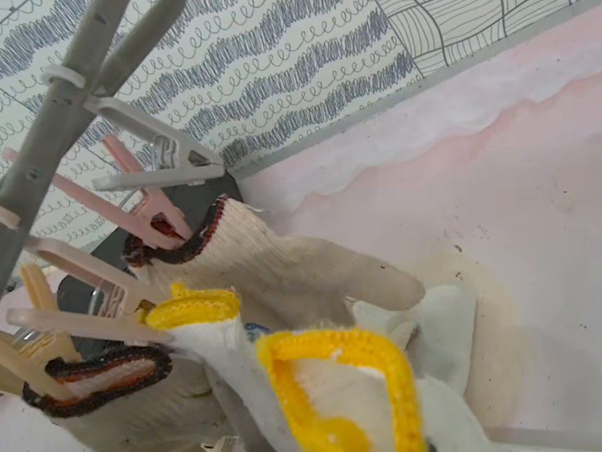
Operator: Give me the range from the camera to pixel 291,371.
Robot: ~11.5 centimeters.
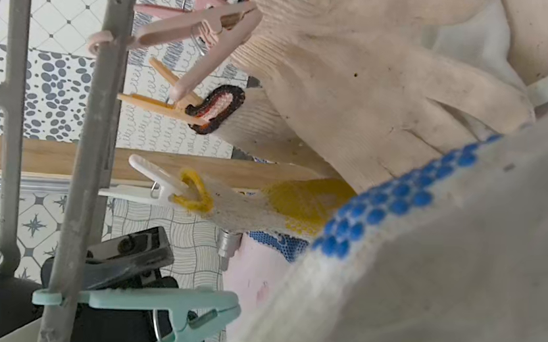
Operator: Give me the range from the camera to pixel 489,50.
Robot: ~30.3 centimeters.
